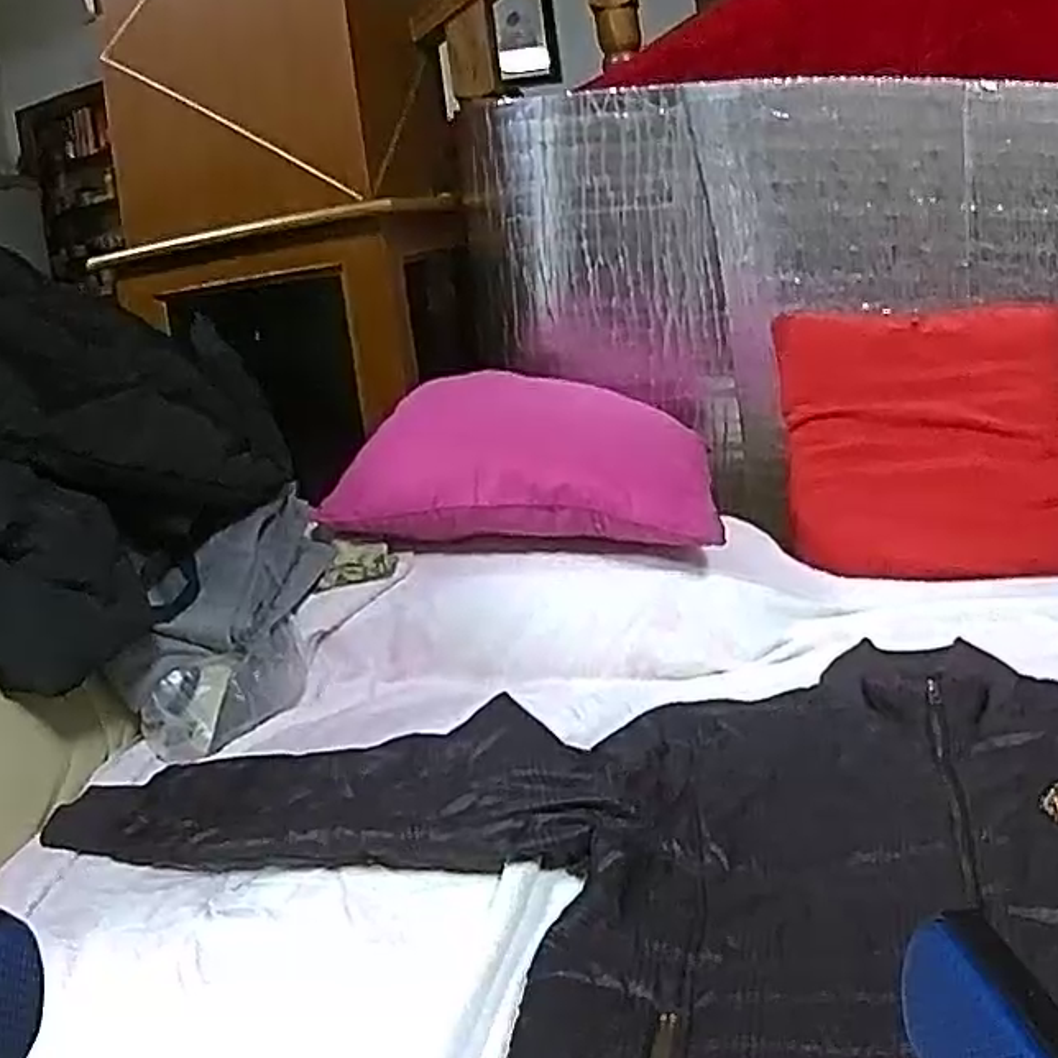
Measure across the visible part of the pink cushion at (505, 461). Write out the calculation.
Real span ~ 37.0 cm
Endpoints: (354, 457), (708, 468)
Span in pixels = sqrt((708 - 354)**2 + (468 - 457)**2) = 354 px
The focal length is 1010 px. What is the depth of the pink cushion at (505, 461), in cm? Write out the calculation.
Depth = focal length * real span / span in pixels = 1010 * 37.0 / 354 = 105.6 cm
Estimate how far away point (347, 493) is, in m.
1.005
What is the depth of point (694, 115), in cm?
116.6
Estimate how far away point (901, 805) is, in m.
0.623
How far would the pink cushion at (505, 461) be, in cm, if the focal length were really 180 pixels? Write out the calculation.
Depth = focal length * real span / span in pixels = 180 * 37.0 / 354 = 18.8 cm
